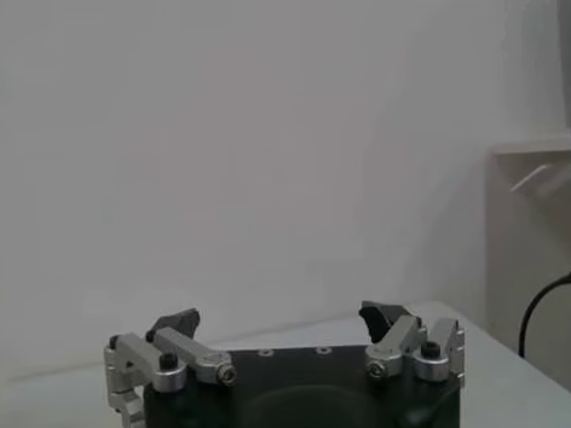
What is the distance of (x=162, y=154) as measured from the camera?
21.97 inches

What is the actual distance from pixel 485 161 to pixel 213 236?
16.57 inches

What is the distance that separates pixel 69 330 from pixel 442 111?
64.6 cm

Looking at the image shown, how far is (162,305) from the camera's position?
592 millimetres

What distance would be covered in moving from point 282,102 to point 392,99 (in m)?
0.16

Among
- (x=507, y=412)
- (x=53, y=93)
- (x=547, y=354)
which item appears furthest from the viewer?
(x=547, y=354)

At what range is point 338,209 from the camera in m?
0.60

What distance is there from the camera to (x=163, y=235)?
1.890 feet

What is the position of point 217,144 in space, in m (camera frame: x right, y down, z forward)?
(-0.098, -0.099, 0.565)

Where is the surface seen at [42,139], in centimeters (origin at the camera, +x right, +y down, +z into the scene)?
(-34.0, -10.4, 53.6)

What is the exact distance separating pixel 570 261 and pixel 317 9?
1.673 ft

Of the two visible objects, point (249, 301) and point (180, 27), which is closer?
point (180, 27)

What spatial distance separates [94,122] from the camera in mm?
541

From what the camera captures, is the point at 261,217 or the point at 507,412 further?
the point at 261,217

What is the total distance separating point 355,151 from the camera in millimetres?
591

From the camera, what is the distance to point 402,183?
60.6 centimetres

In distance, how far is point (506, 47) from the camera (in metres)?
0.60

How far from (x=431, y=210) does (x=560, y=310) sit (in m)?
0.24

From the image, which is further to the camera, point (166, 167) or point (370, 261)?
point (370, 261)

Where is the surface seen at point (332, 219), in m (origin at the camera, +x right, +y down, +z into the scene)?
(0.068, 0.008, 0.602)

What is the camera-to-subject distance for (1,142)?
53.0cm

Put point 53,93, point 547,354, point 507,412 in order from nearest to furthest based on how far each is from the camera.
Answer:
point 507,412, point 53,93, point 547,354

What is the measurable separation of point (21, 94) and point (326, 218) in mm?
462
